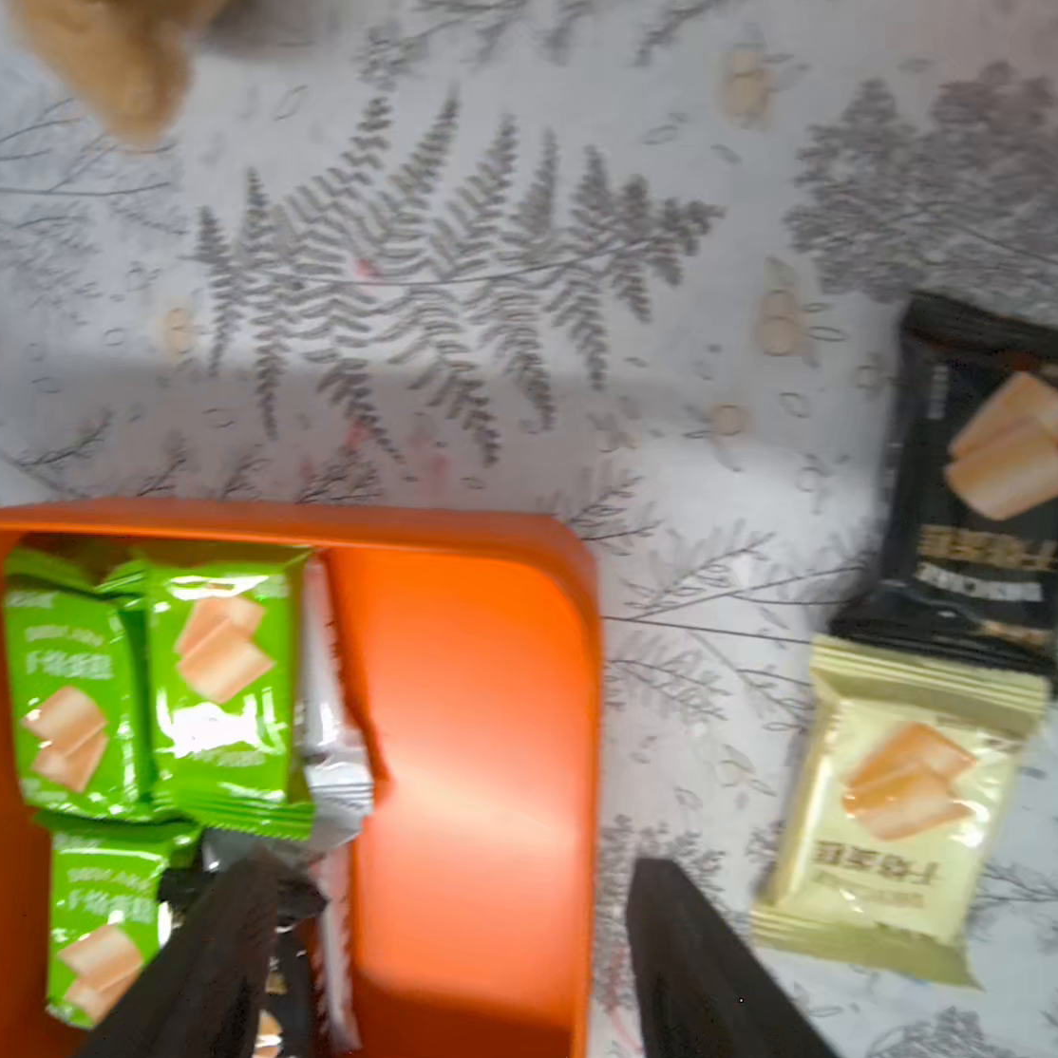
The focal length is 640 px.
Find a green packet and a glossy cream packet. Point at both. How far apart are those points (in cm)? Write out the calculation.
Green packet: at (76, 647), depth ~ 19.2 cm
Glossy cream packet: at (925, 727), depth ~ 15.9 cm
Difference across the image ~ 23.1 cm
Depth difference = 19.2 - 15.9 = 3.3 cm
Distance = sqrt(difference across the image**2 + depth difference**2) = sqrt(23.1**2 + 3.3**2) = 23.3 cm
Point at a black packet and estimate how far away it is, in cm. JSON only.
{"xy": [1007, 390], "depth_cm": 15.2}
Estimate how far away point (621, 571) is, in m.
0.189
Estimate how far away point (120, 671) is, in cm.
19.0
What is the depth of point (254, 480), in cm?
20.9
